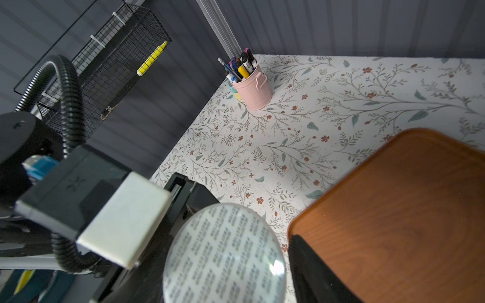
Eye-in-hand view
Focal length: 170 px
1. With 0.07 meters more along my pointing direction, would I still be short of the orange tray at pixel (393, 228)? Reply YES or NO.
YES.
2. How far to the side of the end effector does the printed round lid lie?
0.005 meters to the left.
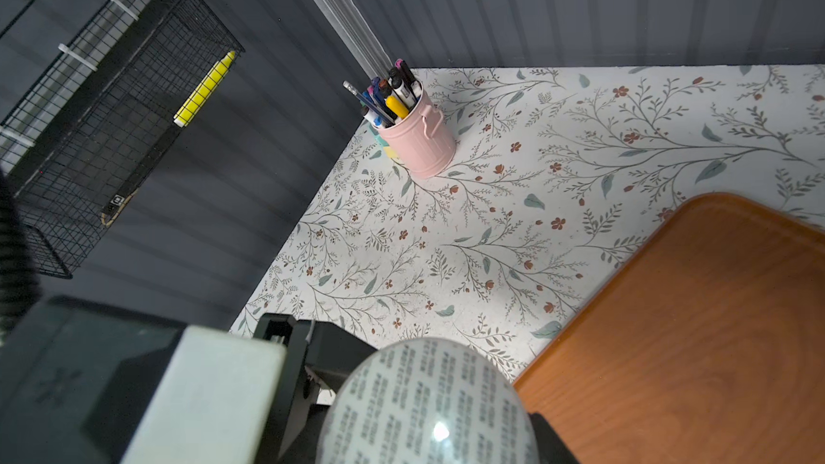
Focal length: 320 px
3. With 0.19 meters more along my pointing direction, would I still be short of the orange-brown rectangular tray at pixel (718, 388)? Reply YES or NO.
NO.
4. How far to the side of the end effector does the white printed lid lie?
0.001 meters to the left.
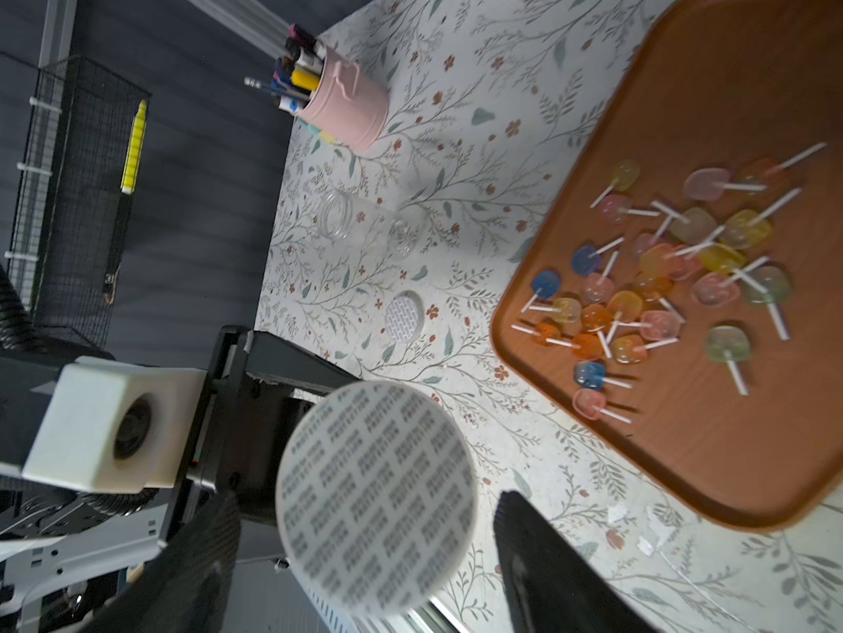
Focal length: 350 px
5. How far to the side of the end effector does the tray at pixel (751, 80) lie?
0.256 meters to the right.
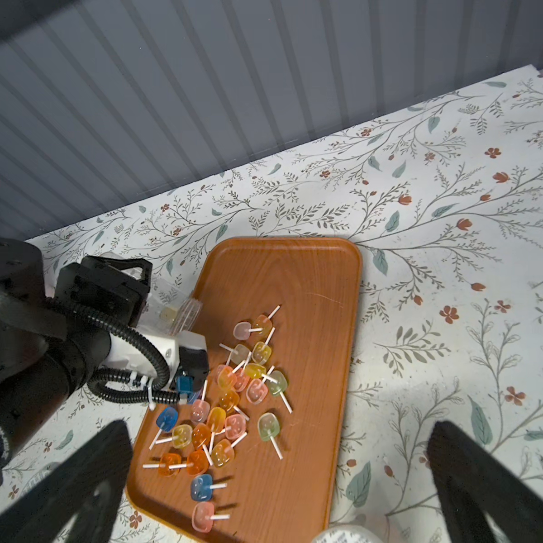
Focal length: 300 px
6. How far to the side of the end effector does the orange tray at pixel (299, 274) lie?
0.016 meters to the right.
